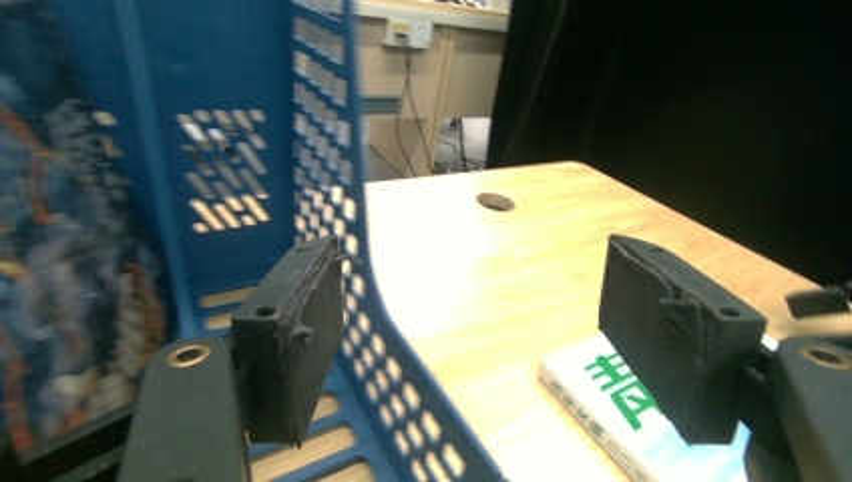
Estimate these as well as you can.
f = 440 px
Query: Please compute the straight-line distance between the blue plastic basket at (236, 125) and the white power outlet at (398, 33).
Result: roughly 135.8 cm
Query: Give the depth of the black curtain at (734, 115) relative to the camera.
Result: roughly 119.9 cm
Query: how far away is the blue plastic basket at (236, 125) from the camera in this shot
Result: roughly 27.9 cm
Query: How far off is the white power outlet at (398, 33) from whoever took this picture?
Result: roughly 148.0 cm
